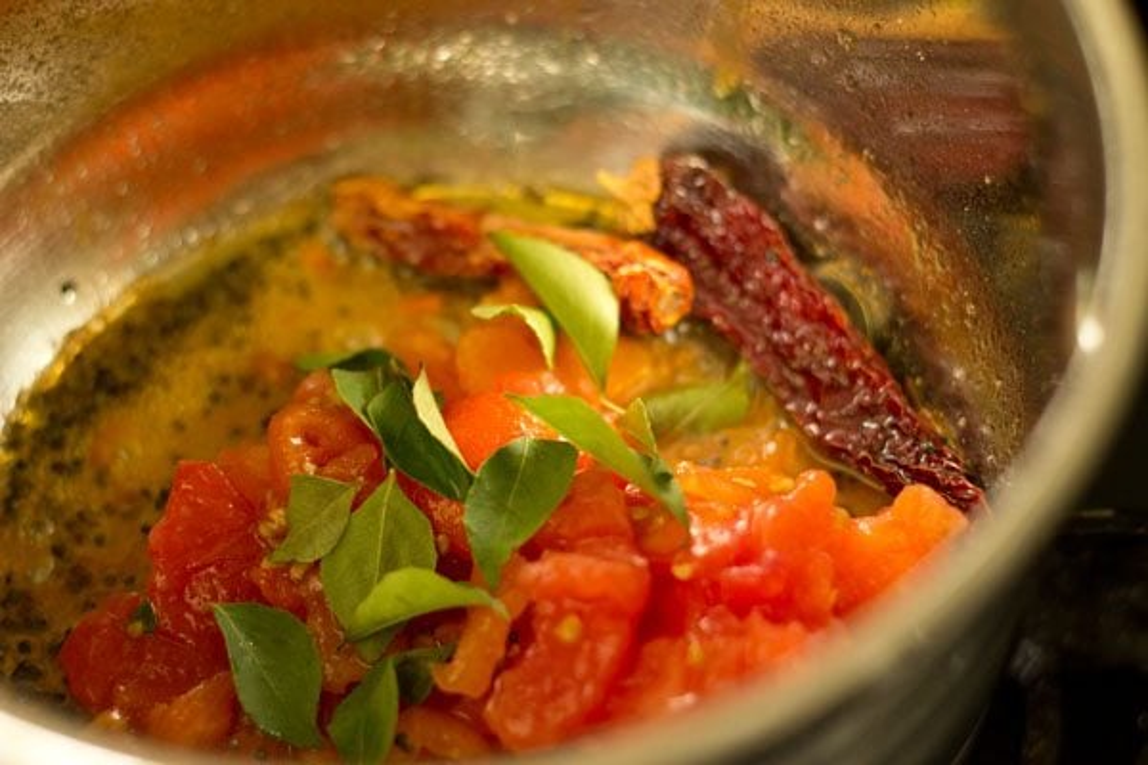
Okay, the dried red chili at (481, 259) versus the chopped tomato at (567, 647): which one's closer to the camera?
chopped tomato
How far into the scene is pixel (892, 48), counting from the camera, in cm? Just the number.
40.9
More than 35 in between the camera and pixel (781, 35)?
No.
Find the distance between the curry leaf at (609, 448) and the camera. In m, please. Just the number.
0.349
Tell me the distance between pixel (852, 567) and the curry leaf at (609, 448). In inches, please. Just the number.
1.6
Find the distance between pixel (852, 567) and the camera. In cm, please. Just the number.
35.2
